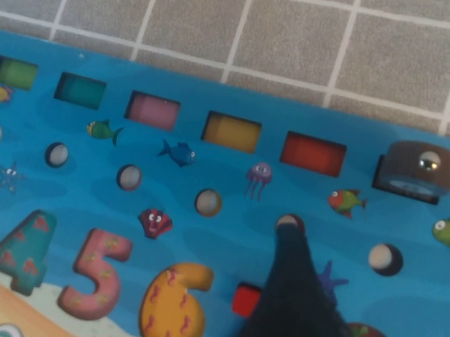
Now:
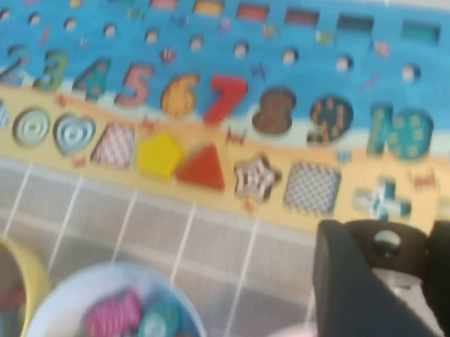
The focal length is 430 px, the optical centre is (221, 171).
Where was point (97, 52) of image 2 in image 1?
[33, 198]
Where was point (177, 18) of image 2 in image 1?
[174, 149]
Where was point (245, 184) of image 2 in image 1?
out of view
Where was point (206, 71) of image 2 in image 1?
[224, 266]
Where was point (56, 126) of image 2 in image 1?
out of view
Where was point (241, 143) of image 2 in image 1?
out of view
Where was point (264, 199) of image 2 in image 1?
out of view
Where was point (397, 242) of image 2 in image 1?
out of view
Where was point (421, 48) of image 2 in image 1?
out of view
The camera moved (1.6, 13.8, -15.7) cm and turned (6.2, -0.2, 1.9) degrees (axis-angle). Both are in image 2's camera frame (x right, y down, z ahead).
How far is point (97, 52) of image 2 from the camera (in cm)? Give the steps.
Same point in image 1: (33, 198)
Lens distortion: small
With the camera's turn undone = (33, 198) rotated by (-6.2, 0.2, -1.9) degrees = (34, 251)
Parallax in y = 251 − 52 = 199 px
Pixels from centre = 251 − 171 = 80 px
Depth = (focal length × move down − pixels from centre × move ahead) / parallax = (430 × 13.8 − 80 × (-15.7)) / 199 = (5934 − (-1256)) / 199 = 7190 / 199 = 36.1 cm
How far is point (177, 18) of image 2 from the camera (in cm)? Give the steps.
Same point in image 1: (174, 149)
Lens distortion: small
With the camera's turn undone = (174, 149) rotated by (-6.2, 0.2, -1.9) degrees = (176, 197)
Parallax in y = 197 − 18 = 179 px
Pixels from centre = 197 − 171 = 26 px
Depth = (focal length × move down − pixels from centre × move ahead) / parallax = (430 × 13.8 − 26 × (-15.7)) / 179 = (5934 − (-408.2)) / 179 = 6342.2 / 179 = 35.4 cm
